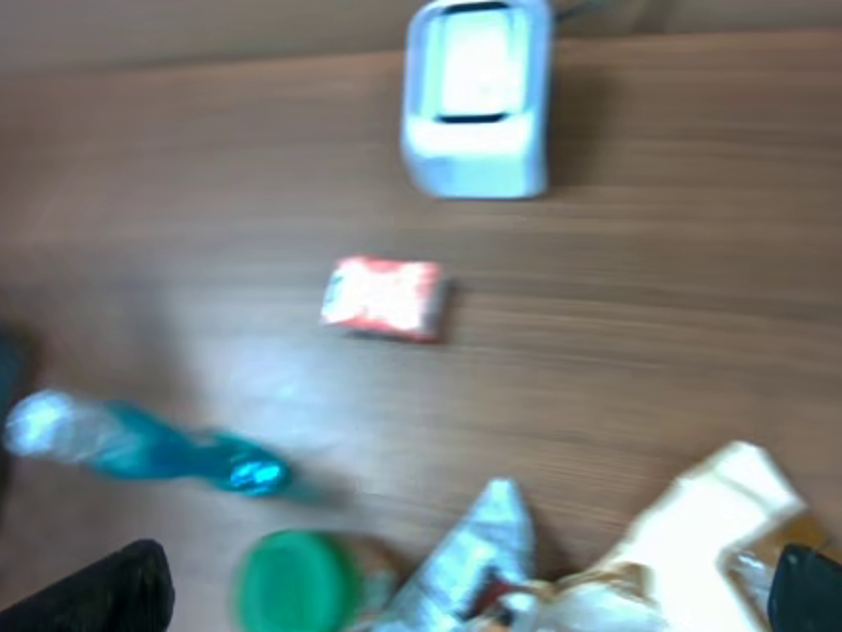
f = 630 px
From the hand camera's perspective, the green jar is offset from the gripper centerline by 185 mm down.
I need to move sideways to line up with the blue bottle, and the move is 192 mm to the left.
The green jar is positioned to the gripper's left.
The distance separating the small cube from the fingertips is 364 mm.
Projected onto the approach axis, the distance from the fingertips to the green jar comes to 182 mm.
